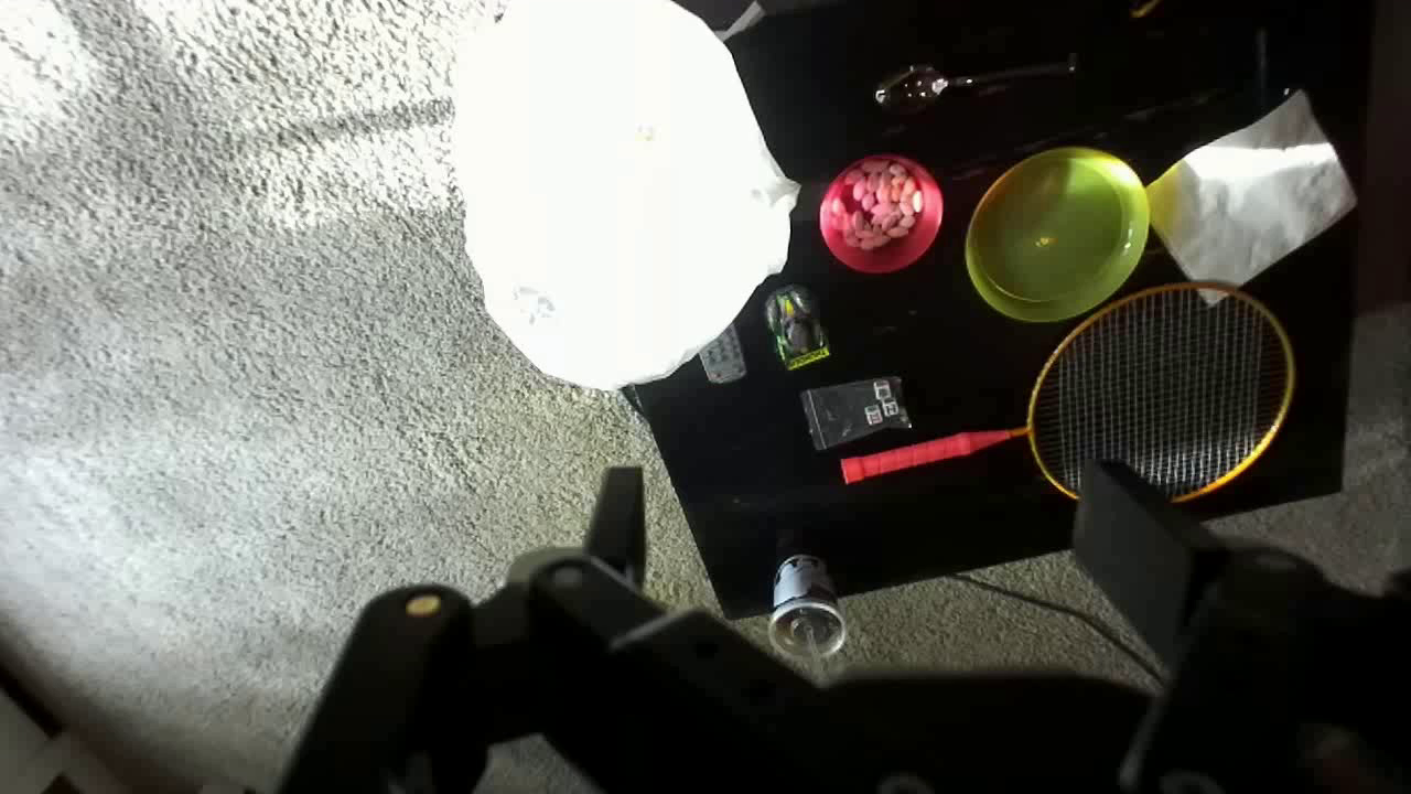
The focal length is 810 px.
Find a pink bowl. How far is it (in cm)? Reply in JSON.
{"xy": [889, 257], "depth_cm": 84.3}
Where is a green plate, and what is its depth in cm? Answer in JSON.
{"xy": [1055, 238], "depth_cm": 84.5}
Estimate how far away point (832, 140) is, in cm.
82.4
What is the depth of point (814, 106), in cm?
81.0
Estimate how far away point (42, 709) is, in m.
1.92
